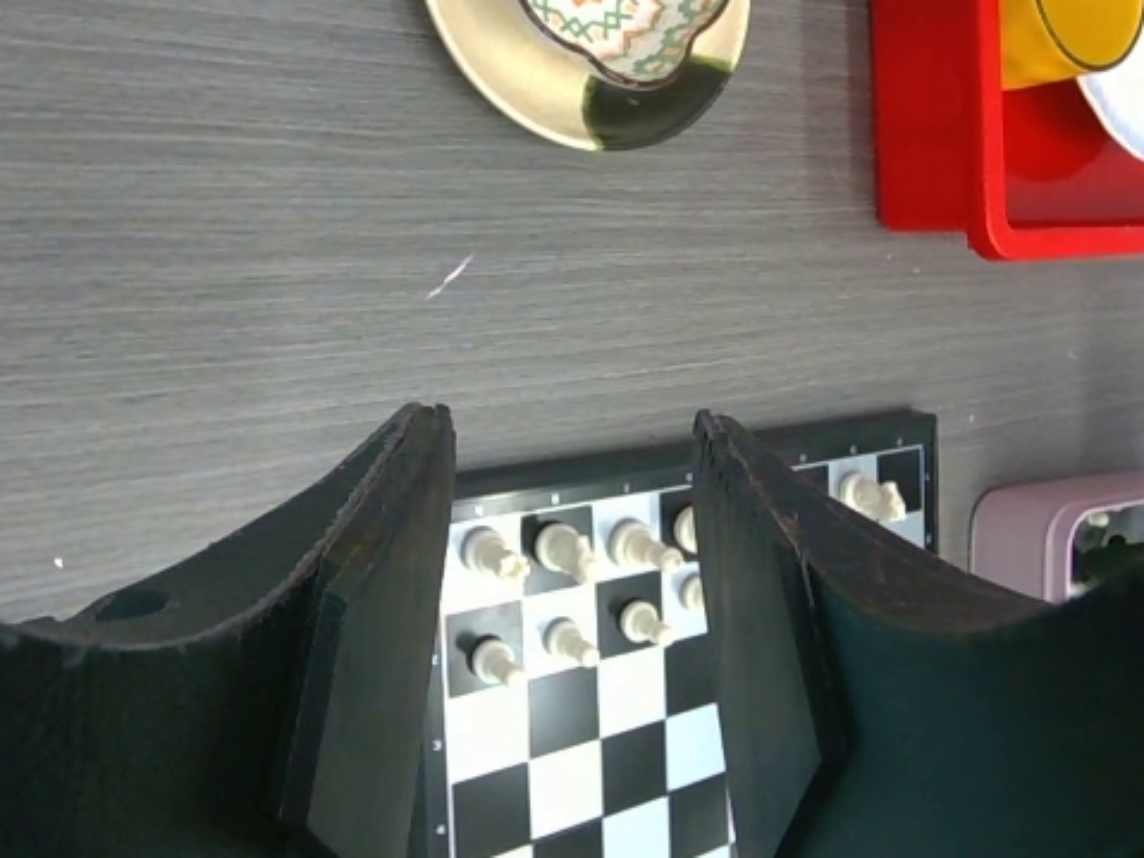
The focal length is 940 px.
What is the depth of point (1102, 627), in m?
0.039
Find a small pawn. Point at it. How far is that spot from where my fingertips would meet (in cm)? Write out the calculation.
Where the fingertips would meet: at (568, 430), depth ≈ 14.9 cm
Small pawn: at (631, 548), depth ≈ 37.3 cm
Forward = object depth - fingertip depth = 37.3 - 14.9 = 22.4 cm
Right of the fingertips ≈ 2.0 cm
Down from the fingertips ≈ 7.4 cm
Straight-line distance = sqrt(forward^2 + right^2 + down^2) = sqrt(22.4^2 + 2.0^2 + 7.4^2) = 23.7 cm
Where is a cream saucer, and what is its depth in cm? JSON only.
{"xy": [543, 84], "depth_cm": 36.4}
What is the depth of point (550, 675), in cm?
35.9
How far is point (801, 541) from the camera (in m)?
0.089
